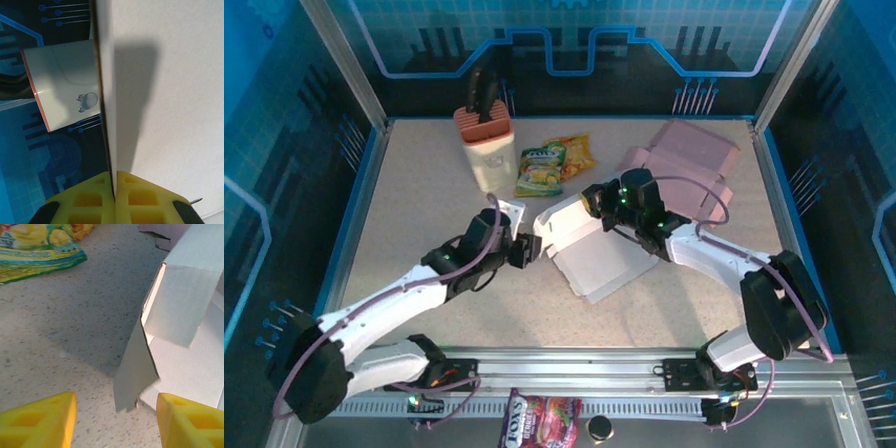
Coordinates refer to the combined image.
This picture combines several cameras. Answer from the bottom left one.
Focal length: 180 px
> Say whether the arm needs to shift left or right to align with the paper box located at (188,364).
Right.
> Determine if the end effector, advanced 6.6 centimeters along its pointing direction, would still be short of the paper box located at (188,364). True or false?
True.
